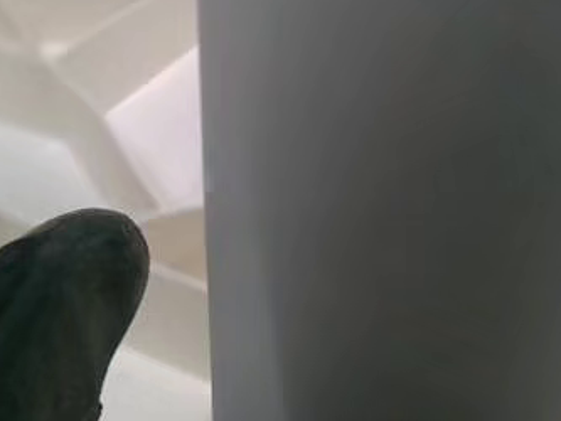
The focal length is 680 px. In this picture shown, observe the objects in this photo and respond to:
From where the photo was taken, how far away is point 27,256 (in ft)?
0.246

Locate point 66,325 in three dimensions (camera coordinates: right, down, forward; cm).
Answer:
(-2.2, 1.2, 7.1)

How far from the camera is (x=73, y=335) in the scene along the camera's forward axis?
0.072m

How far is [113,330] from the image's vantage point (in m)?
0.082

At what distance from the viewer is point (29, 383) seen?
0.064 metres

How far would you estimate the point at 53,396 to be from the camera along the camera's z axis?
0.067m

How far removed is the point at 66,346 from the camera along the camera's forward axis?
70mm

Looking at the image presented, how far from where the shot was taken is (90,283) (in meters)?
0.077

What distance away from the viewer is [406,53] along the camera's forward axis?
37 mm

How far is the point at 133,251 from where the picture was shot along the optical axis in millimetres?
90
